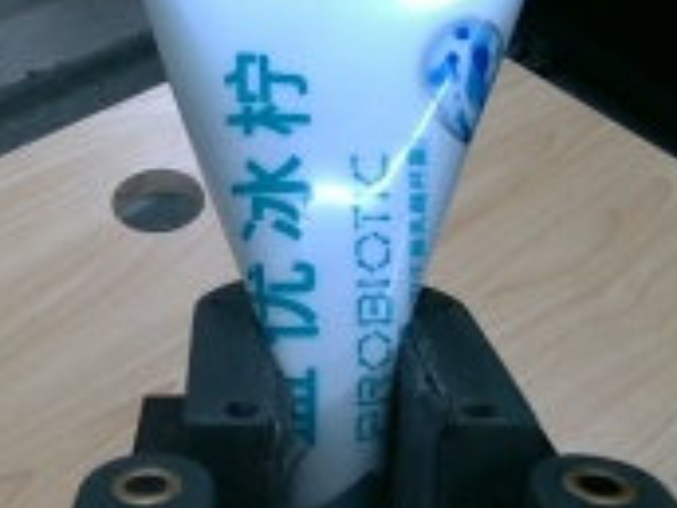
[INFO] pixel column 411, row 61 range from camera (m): 0.080
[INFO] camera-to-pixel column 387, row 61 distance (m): 0.080
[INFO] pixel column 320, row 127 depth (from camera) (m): 0.080
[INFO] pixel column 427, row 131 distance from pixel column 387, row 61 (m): 0.008
